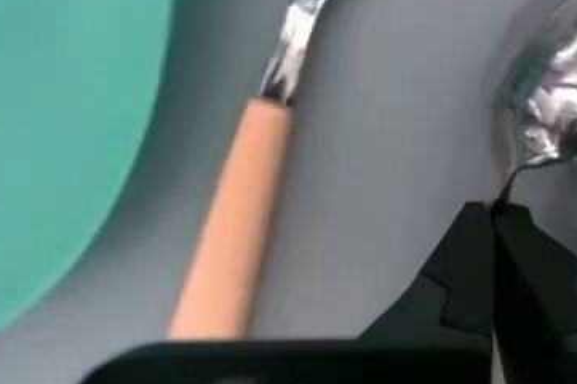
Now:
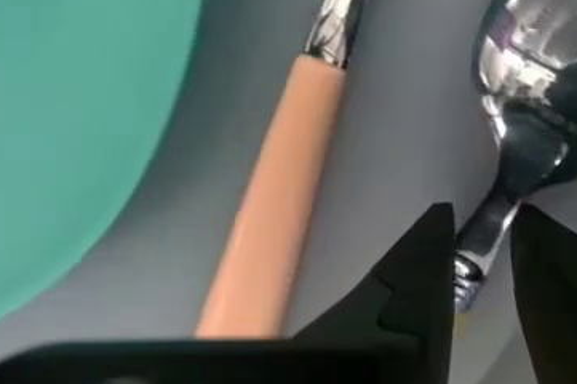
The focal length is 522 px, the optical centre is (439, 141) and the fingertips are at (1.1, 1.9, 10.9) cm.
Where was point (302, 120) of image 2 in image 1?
[257, 152]
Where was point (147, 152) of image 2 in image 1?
[122, 175]
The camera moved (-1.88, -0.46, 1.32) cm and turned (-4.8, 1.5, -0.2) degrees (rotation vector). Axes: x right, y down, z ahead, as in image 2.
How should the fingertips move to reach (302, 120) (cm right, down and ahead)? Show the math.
Match in image 1: (257, 152)
Lens distortion: small
With the camera's turn undone = (257, 152) rotated by (4.8, -1.5, 0.2) degrees = (241, 107)
Shift in x = 241 - 302 = -61 px
Pixels from centre = 241 - 439 = -198 px
Depth = (focal length * move right - pixels from centre * move ahead) / shift = (522 * (-1.88) - (-198) * 1.32) / (-61) = (-981.36 - (-261.36)) / (-61) = -720 / (-61) = 11.8 cm
Right of the camera = (x - centre x) * depth / focal length = (302 - 439) * 11.8 / 522 = -3.1 cm
Down from the camera = (y - centre y) * depth / focal length = (120 - 141) * 11.8 / 522 = -0.5 cm
Offset = (right, down, depth) - fingertips = (-3.1, -0.5, 11.8) - (1.1, 1.9, 10.9) = (-4.2, -2.4, 0.9) cm
Would closing now pinch that exact spot? no
